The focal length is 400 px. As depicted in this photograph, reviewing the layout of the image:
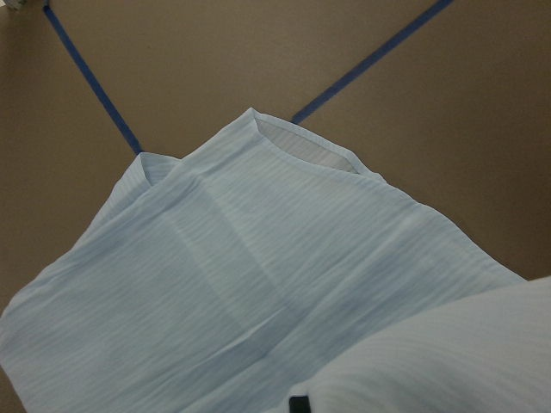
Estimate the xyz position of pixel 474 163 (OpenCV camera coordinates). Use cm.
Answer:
(16.1, -3.4, 32.3)

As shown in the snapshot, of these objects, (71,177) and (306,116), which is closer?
(306,116)

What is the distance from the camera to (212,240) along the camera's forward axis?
35.4 centimetres

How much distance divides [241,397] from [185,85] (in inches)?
11.89

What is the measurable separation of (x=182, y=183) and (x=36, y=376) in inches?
8.48

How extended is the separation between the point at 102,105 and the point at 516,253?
41.9 centimetres

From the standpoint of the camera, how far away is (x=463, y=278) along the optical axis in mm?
298

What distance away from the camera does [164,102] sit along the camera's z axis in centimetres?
41.5

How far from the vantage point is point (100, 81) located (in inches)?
17.52

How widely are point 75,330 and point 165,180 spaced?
15.9 centimetres

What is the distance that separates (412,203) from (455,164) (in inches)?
1.89

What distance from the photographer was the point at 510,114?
0.33 m

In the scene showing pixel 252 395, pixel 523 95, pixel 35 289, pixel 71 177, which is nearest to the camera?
pixel 252 395

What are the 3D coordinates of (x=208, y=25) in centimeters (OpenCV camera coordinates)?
(-7.3, -19.5, 43.2)

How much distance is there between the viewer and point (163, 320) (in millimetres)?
342

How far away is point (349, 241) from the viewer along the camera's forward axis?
1.067 ft

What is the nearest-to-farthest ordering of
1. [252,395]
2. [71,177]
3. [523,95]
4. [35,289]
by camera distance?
[252,395] < [523,95] < [35,289] < [71,177]

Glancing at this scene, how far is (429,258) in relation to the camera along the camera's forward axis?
0.31 m

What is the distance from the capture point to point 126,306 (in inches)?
13.92

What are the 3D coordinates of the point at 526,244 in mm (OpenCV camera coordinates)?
(186, 30, 296)

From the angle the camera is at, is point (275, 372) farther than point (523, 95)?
No

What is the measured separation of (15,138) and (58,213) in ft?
0.40

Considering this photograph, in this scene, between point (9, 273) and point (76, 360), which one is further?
point (9, 273)
